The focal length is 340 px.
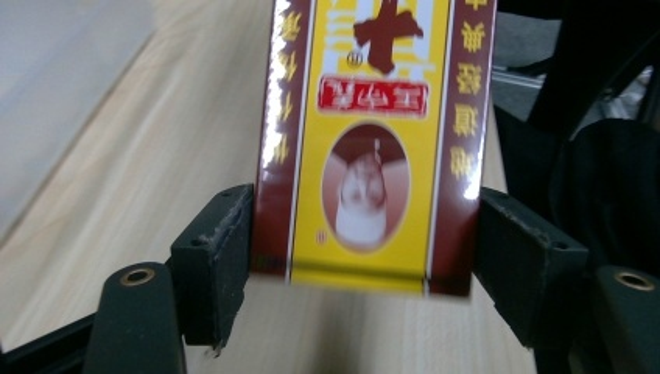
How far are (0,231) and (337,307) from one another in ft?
0.530

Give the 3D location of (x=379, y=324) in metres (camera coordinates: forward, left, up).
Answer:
(0.156, -0.023, -0.064)

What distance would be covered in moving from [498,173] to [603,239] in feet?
0.395

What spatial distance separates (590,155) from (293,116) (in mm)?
324

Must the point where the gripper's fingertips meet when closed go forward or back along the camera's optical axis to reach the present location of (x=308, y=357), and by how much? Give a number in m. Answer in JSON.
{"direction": "forward", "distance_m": 0.033}

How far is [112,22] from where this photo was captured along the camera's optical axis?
0.207 metres

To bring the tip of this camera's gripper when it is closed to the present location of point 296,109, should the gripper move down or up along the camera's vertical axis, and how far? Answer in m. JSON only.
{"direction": "up", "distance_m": 0.027}

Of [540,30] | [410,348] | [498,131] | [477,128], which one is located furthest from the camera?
[540,30]

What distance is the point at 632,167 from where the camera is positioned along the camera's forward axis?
274mm

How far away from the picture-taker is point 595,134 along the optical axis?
0.313 meters

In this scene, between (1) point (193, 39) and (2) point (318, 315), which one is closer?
(2) point (318, 315)

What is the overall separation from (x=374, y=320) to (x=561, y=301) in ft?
0.340

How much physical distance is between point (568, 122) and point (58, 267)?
52.2 cm

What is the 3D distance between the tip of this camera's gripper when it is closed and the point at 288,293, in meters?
0.071

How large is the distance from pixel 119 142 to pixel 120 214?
5.1cm

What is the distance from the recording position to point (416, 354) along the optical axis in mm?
151

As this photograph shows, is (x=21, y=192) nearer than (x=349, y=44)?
No

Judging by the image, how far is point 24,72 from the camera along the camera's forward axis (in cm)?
15.1

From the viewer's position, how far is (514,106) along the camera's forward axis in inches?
50.40

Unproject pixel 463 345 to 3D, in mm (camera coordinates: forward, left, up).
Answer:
(155, -61, -73)

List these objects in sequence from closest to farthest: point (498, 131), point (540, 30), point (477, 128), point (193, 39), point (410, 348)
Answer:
point (477, 128) → point (410, 348) → point (193, 39) → point (498, 131) → point (540, 30)

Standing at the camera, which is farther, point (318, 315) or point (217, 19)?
point (217, 19)

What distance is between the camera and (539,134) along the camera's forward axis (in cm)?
35.0

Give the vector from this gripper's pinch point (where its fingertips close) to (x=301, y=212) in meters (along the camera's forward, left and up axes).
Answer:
(-0.029, 0.017, 0.001)

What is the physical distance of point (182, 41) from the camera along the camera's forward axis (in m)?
0.262

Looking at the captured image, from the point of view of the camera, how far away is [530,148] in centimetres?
32.9

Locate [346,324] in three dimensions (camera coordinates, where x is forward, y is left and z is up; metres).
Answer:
(0.155, -0.007, -0.063)
